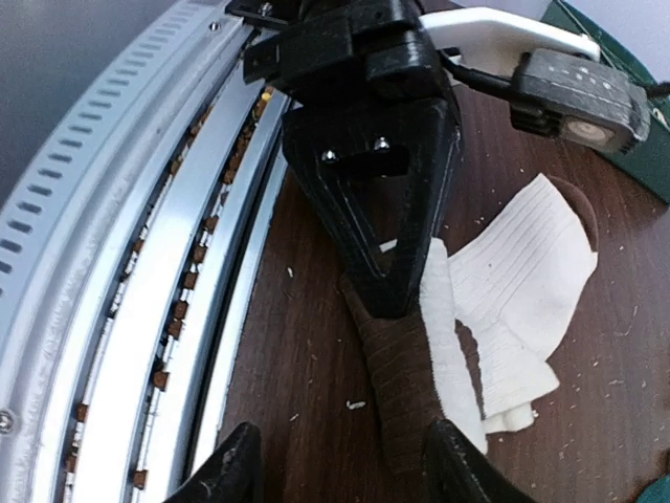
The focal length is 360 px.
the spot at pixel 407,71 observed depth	9.4 cm
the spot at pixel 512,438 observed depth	14.7 cm
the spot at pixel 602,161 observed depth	31.1 cm
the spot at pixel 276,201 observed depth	17.4 cm
